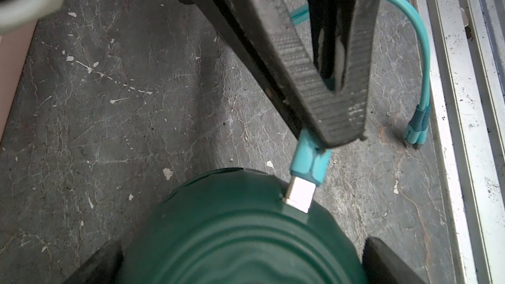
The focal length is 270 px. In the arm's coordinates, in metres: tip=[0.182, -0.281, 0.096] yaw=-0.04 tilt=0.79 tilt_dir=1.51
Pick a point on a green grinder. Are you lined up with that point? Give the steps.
Green grinder: at (192, 272)
Where the gripper would land if lowered vertically: (242, 258)
Gap right in the picture ~ -0.013 m
Gap up in the picture ~ 0.002 m
Picture right, in the arm's axes = (cos(yaw), sin(yaw)) = (cos(-0.04), sin(-0.04)) = (0.999, -0.040)
Picture up, in the arm's axes = (-sin(yaw), cos(yaw)) = (0.040, 0.999)
Move = gap right * picture right + gap up * picture up = -0.013 * (0.999, -0.040) + 0.002 * (0.040, 0.999) = (-0.013, 0.003) m
Goal = tip + move = (0.182, -0.281) + (-0.013, 0.003) = (0.169, -0.278) m
Length of the move = sqrt((-0.013)**2 + 0.003**2) = 0.013 m
Lined up (within 0.02 m)? 0.013 < 0.02, so yes
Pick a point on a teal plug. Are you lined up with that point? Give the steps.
Teal plug: at (310, 164)
Where the gripper would land if lowered vertically: (242, 258)
Gap right in the picture ~ 0.019 m
Gap up in the picture ~ 0.028 m
Picture right, in the arm's axes = (cos(yaw), sin(yaw)) = (cos(-0.04), sin(-0.04)) = (0.999, -0.040)
Picture up, in the arm's axes = (-sin(yaw), cos(yaw)) = (0.040, 0.999)
Move = gap right * picture right + gap up * picture up = 0.019 * (0.999, -0.040) + 0.028 * (0.040, 0.999) = (0.020, 0.027) m
Goal = tip + move = (0.182, -0.281) + (0.020, 0.027) = (0.202, -0.254) m
Length of the move = sqrt(0.020**2 + 0.027**2) = 0.034 m
Lined up (within 0.02 m)? 0.034 >= 0.02, so no
